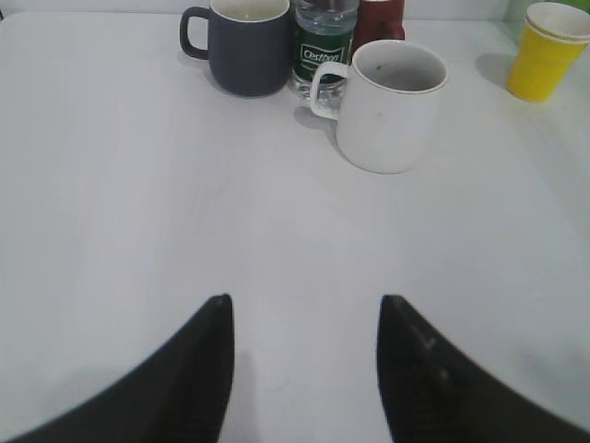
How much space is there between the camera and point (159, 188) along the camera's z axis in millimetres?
387

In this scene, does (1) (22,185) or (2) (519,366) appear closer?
(2) (519,366)

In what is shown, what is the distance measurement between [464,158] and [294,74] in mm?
190

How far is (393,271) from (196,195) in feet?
0.57

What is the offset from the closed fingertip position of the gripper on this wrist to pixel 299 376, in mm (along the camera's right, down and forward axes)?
(0, 72, 167)

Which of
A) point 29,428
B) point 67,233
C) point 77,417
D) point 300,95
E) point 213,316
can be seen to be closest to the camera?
point 77,417

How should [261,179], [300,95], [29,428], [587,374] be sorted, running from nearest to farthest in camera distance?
[29,428] < [587,374] < [261,179] < [300,95]

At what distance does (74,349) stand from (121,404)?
10.04 inches

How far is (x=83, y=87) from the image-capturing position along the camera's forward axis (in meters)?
0.48

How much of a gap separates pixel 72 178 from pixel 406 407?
370 mm

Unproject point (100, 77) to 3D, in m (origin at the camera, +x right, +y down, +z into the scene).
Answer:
(-0.209, -0.136, 0.490)

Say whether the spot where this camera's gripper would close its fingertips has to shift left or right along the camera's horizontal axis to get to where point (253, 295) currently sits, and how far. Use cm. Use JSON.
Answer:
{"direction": "left", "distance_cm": 3.2}

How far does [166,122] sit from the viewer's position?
0.45 meters

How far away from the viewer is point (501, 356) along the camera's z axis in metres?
0.30

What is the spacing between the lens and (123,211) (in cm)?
36.8

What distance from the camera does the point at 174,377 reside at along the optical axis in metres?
0.08

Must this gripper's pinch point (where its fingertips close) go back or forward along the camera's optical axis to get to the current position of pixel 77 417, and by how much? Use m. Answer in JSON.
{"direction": "back", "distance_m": 0.053}

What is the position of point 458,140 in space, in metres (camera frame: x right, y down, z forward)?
(0.162, -0.064, 0.452)

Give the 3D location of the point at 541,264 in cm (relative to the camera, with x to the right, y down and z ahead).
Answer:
(19.1, 4.6, 35.5)

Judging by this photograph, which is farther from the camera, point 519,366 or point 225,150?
point 225,150

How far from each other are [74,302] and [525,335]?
1.015 feet

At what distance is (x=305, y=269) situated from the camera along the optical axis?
34.0 centimetres

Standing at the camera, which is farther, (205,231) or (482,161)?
(482,161)

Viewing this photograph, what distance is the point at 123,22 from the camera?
0.57m

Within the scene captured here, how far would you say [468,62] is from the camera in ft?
1.81

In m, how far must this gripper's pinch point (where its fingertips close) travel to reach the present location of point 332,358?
0.19

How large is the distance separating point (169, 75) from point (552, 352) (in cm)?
43.9
